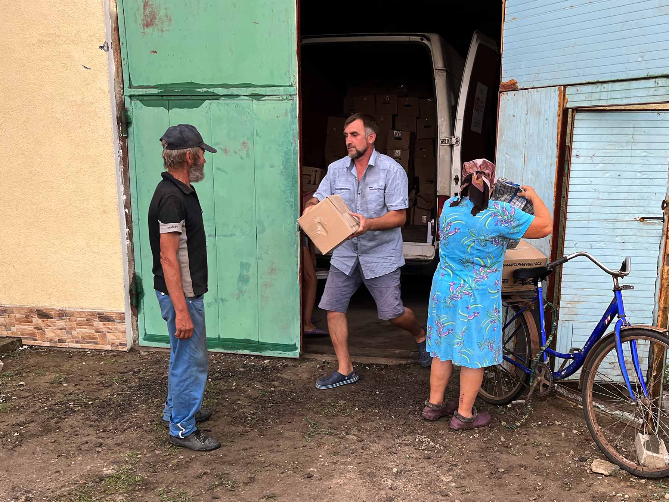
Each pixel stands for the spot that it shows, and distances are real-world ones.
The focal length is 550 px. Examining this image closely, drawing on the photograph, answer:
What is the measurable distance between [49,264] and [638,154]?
442cm

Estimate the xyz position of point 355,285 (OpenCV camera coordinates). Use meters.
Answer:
(0.15, 0.24, 3.87)

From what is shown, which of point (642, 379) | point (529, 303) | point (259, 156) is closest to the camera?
point (642, 379)

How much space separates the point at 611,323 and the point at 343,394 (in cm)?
177

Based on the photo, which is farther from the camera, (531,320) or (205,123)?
(205,123)

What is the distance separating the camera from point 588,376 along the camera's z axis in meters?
2.94

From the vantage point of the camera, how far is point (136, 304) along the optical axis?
4.57 m

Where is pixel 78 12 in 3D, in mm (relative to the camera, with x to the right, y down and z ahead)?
(-1934, -1802, 4196)

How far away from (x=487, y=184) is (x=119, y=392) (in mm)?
2840

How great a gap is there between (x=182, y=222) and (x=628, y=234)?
2657 millimetres

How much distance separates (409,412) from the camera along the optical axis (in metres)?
3.49

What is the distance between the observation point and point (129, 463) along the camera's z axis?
302 centimetres

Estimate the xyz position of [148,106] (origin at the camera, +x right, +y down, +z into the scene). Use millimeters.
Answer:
(-1431, -1118, 4283)

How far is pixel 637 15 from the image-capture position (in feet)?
10.2

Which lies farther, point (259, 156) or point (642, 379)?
point (259, 156)

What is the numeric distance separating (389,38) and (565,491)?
13.9ft

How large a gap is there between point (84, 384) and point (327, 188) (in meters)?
2.23

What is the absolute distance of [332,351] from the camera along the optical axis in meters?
4.56

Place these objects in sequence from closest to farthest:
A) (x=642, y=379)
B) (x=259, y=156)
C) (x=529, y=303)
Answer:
(x=642, y=379) → (x=529, y=303) → (x=259, y=156)

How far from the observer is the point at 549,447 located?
305 cm

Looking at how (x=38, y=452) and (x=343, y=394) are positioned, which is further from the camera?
(x=343, y=394)

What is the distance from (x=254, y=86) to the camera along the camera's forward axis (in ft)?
13.4

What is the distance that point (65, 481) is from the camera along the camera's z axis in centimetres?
288
